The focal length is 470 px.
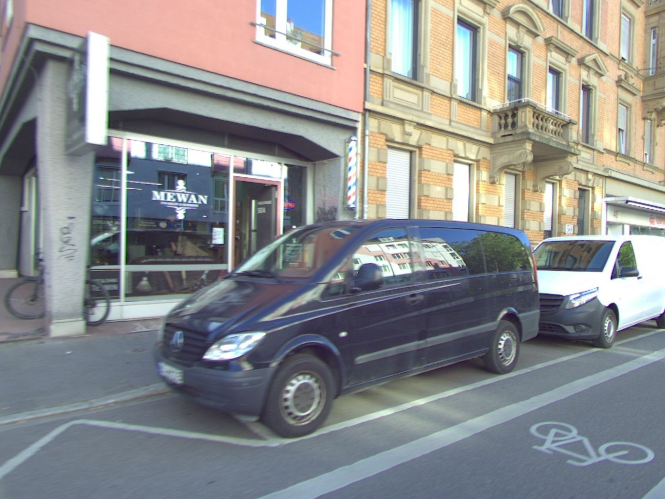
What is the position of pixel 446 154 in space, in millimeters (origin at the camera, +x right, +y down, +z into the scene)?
(2925, -2340, 12086)

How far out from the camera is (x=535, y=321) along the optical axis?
6.30 metres

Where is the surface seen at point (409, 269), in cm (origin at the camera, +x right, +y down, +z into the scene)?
(80, 20, 489)

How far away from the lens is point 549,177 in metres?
15.8

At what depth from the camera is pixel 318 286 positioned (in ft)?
13.3

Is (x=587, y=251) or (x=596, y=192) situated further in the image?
(x=596, y=192)

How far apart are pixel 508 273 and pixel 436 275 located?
1.31 meters

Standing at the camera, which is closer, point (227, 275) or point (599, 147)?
point (227, 275)

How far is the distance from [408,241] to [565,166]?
11318 mm

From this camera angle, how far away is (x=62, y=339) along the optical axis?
268 inches

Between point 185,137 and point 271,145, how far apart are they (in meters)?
1.89

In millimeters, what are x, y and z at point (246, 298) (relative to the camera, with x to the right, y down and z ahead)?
(-728, 400, 4032)

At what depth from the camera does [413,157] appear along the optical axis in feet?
38.3

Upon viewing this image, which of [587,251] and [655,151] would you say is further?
[655,151]

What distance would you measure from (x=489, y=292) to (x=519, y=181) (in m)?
10.3

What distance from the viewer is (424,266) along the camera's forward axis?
16.1 ft

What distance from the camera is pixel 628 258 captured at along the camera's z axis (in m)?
8.42

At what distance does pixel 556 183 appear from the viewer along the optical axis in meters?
16.2

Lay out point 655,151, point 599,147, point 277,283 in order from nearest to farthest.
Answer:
point 277,283, point 599,147, point 655,151

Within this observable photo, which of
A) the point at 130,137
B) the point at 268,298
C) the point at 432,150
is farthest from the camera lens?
the point at 432,150

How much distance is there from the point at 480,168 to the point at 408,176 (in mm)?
2726

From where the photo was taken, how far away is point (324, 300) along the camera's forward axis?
13.3 feet

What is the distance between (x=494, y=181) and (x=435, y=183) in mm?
2671
